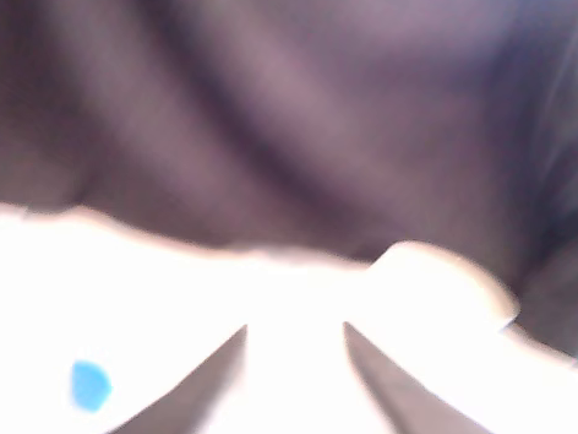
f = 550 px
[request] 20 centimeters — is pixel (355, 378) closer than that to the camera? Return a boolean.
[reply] true
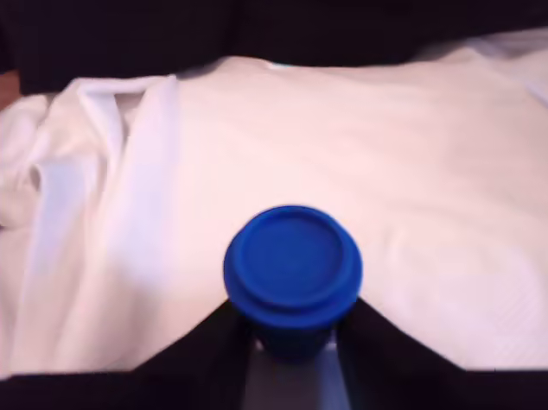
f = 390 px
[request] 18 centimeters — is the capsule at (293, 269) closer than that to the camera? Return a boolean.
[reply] true
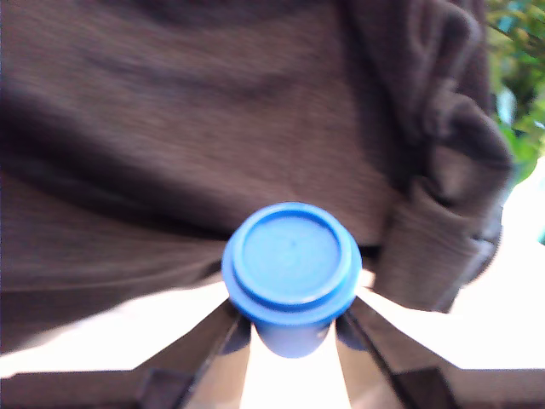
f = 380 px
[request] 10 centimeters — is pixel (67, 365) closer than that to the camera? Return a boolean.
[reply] false
